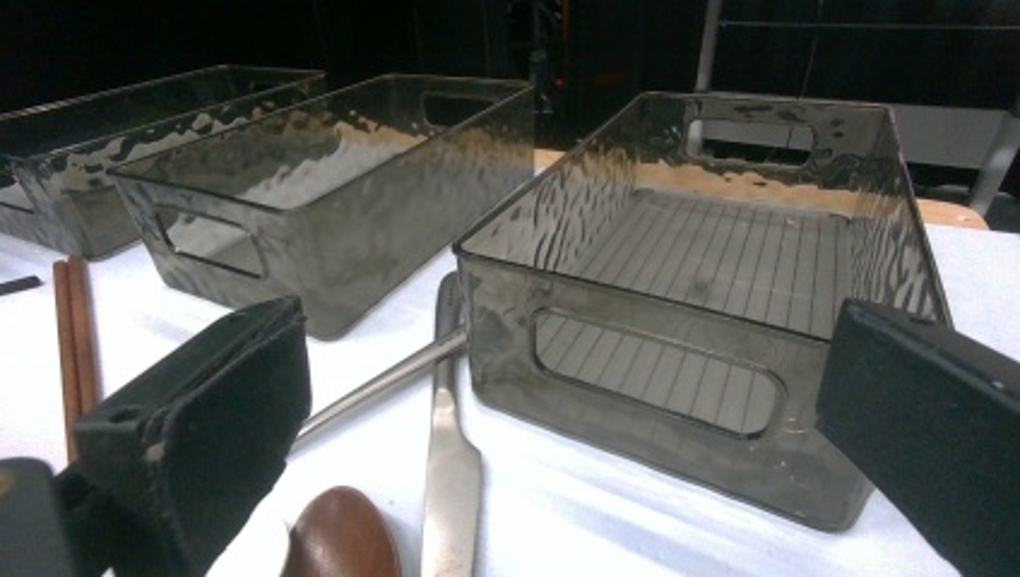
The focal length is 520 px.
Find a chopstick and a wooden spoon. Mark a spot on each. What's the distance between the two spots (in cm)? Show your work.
Chopstick: pixel (68, 270), depth: about 34.1 cm
Wooden spoon: pixel (342, 539), depth: about 16.4 cm
Difference across the image: about 25.4 cm
Depth difference = 34.1 - 16.4 = 17.7 cm
Distance = sqrt(difference across the image^2 + depth difference^2) = sqrt(25.4^2 + 17.7^2) = 31.0 cm
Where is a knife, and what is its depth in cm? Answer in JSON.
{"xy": [455, 457], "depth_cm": 20.3}
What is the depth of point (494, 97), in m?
0.440
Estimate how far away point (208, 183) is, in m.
0.350
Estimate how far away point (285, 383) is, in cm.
8.2
